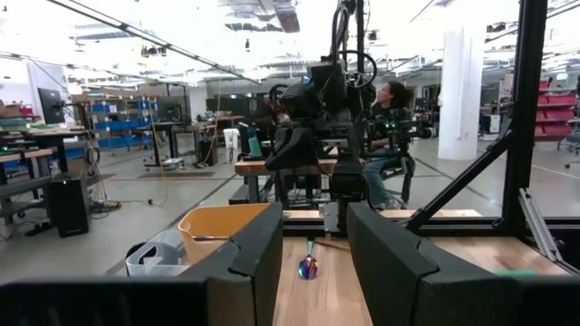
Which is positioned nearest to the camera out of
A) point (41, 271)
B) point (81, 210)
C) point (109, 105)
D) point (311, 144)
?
point (311, 144)

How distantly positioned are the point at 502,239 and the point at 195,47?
556.0 cm

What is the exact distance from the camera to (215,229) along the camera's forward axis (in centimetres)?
68.5

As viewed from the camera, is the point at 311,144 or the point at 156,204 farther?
the point at 156,204

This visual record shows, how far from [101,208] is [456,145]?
5.425 meters

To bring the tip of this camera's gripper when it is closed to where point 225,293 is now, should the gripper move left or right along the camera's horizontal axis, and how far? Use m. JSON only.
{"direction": "left", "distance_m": 0.019}

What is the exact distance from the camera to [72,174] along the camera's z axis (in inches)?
125.00

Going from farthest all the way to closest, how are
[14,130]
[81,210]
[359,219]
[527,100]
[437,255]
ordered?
[14,130] > [81,210] > [527,100] > [359,219] > [437,255]

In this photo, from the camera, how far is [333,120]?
499 mm

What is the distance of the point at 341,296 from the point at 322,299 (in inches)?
1.24

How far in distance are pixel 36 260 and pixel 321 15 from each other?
4879mm

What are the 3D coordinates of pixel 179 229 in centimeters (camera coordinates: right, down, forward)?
(-21.9, 12.6, 57.2)

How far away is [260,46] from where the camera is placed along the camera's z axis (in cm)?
531.2

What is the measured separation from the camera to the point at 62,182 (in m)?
2.911

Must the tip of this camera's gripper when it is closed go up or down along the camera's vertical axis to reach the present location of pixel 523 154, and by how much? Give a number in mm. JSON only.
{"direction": "up", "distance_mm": 42}

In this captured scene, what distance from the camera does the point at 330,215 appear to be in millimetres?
734

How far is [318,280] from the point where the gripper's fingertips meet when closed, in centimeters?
45.4

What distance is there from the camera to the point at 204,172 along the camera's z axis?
5.533 m

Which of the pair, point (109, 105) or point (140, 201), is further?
point (109, 105)

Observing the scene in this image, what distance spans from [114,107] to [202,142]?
1.718 meters

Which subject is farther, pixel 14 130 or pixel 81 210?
pixel 14 130

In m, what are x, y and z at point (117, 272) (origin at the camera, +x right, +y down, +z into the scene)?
(-1.347, 0.825, 2.244)

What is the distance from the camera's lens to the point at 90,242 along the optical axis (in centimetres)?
280.6

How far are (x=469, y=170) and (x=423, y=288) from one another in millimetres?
684

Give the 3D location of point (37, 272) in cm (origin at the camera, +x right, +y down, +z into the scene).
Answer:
(-200.4, 84.3, 228.8)

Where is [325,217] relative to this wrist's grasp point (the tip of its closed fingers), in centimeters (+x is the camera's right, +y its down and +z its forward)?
(7.5, 11.2, 62.7)

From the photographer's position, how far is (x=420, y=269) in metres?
0.060
